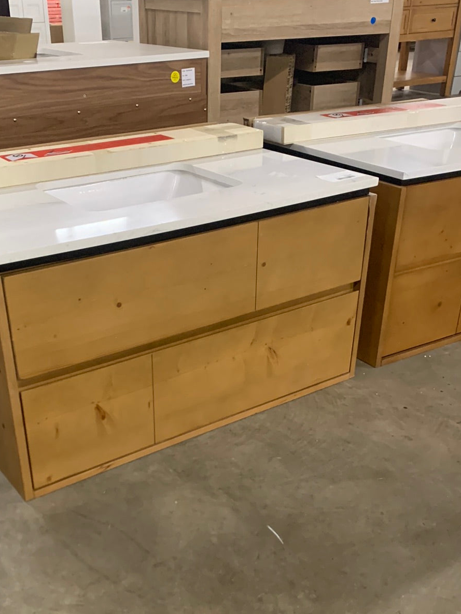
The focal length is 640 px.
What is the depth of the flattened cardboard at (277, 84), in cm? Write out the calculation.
Edge pixels: (281, 53), (275, 114)
True size: about 25.2 cm
Apparent size = sqrt((281 - 275)^2 + (114 - 53)^2) = 61 px
Depth = focal length * true size / apparent size = 640 * 25.2 / 61 = 264.4 cm
